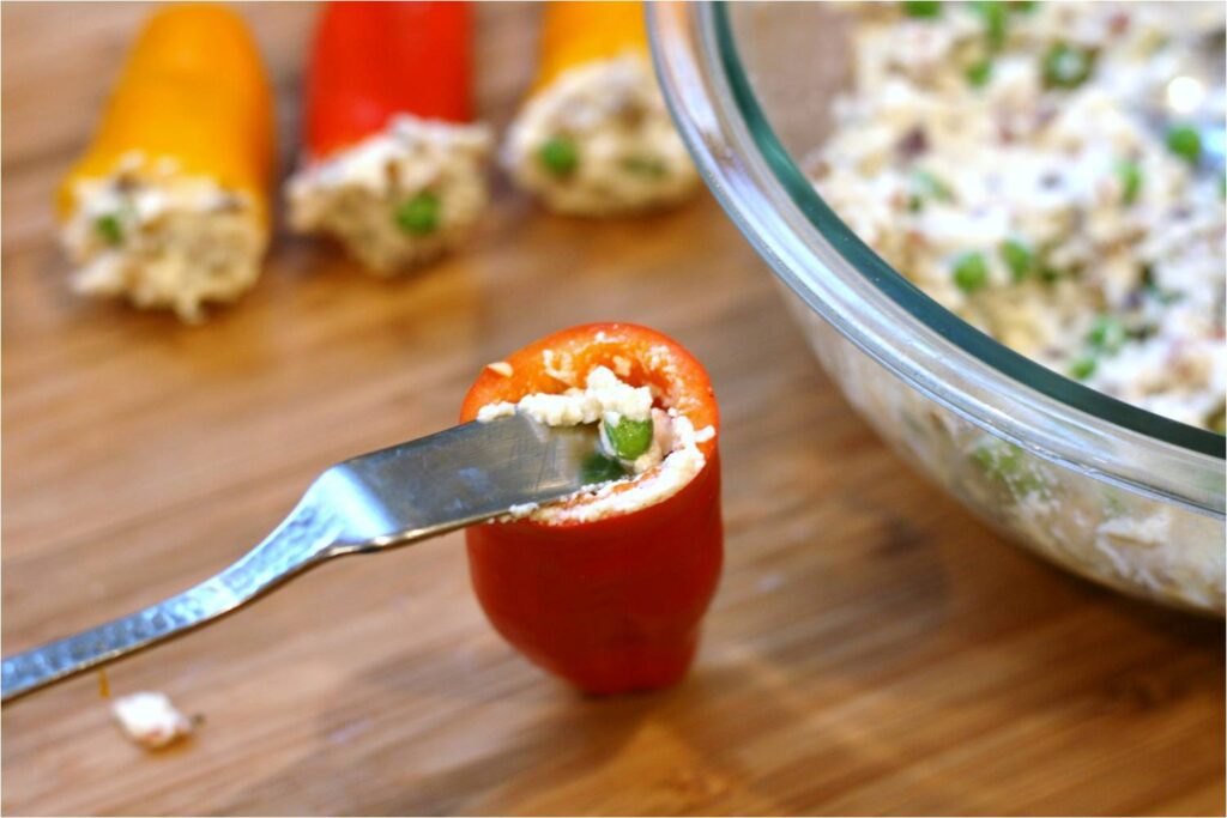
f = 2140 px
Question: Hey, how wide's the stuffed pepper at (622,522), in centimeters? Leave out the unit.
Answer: 3.6

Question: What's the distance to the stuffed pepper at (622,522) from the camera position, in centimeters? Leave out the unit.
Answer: 29.9

